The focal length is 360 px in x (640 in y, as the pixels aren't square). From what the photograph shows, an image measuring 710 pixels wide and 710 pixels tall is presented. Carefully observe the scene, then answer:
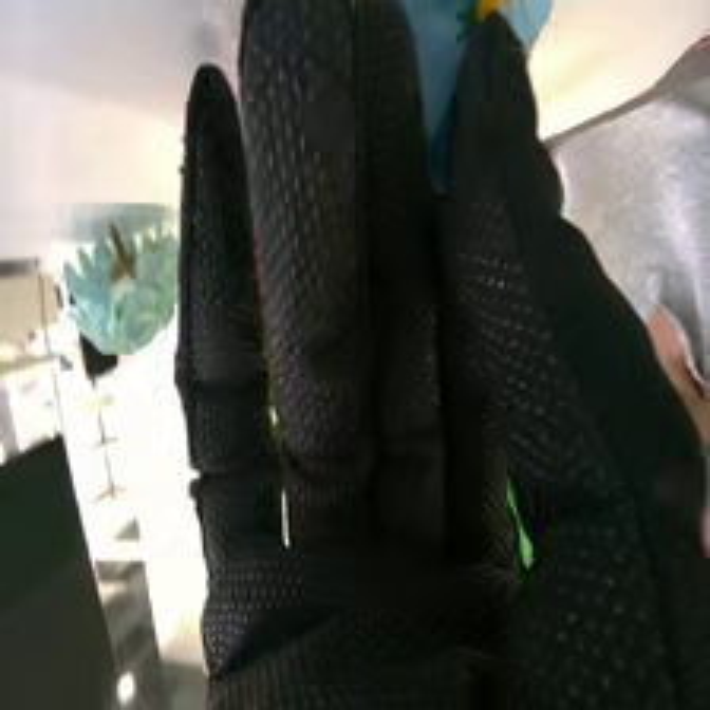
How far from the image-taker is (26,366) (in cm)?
61.1

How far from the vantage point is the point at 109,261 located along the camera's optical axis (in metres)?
0.152

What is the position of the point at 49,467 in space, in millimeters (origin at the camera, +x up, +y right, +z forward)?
(-135, -643, 737)

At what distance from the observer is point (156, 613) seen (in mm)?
3899

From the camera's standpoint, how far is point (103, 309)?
0.485 feet

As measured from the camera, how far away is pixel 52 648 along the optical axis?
0.708m

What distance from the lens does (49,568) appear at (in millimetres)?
716

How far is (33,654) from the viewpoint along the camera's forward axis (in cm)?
67.8

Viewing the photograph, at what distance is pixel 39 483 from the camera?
71.8 centimetres

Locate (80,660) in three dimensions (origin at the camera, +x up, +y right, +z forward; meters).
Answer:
(-0.369, -0.591, 0.756)

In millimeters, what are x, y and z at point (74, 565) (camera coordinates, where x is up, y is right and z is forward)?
(-259, -612, 764)

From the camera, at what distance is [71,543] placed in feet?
2.507
